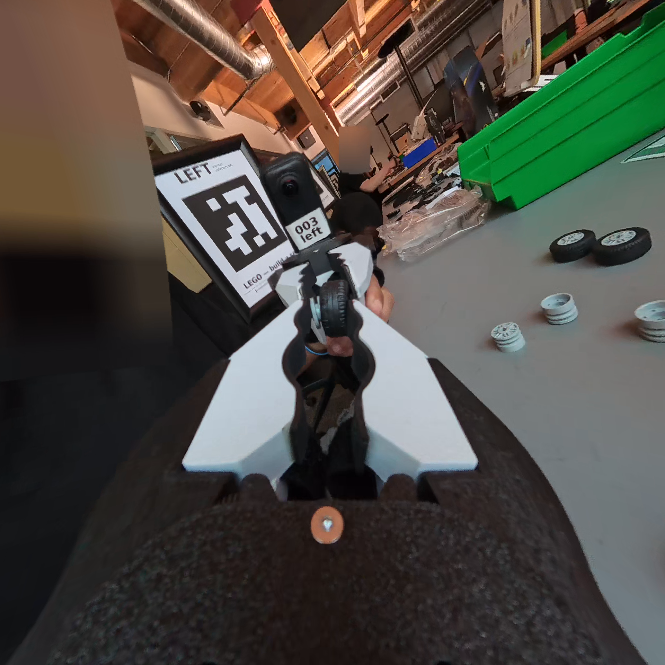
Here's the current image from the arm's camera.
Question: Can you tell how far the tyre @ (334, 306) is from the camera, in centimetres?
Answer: 14.1 centimetres

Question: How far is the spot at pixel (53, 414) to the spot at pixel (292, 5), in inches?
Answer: 170.3 inches

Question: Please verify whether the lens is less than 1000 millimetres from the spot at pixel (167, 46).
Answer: no

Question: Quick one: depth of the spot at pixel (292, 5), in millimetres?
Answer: 2859 millimetres

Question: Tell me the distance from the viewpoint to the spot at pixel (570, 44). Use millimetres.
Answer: 2656 millimetres

